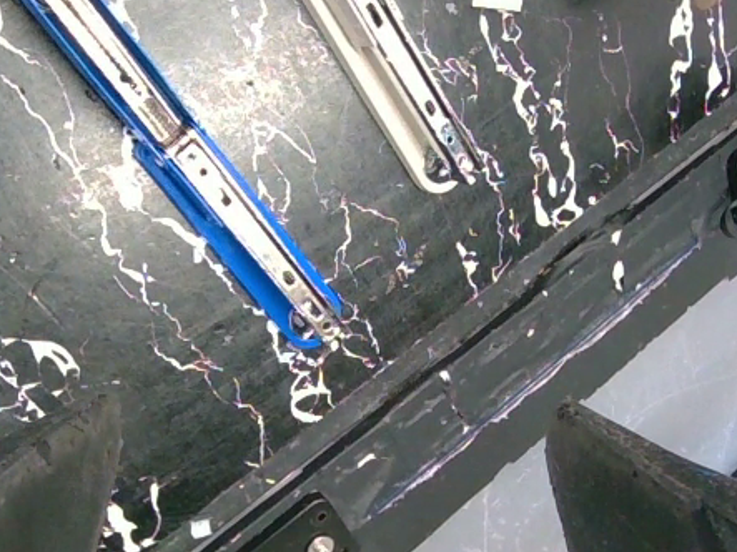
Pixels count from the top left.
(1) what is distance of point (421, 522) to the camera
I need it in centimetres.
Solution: I'd estimate 52.1 cm.
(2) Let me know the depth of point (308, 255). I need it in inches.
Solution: The depth is 15.8 in.
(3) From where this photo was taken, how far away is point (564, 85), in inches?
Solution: Depth: 18.3 in.
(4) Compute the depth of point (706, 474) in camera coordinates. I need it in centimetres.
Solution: Roughly 10.1 cm from the viewpoint.
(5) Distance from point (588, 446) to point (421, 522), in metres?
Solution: Best guess: 0.424 m.
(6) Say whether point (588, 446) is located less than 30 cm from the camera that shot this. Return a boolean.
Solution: True
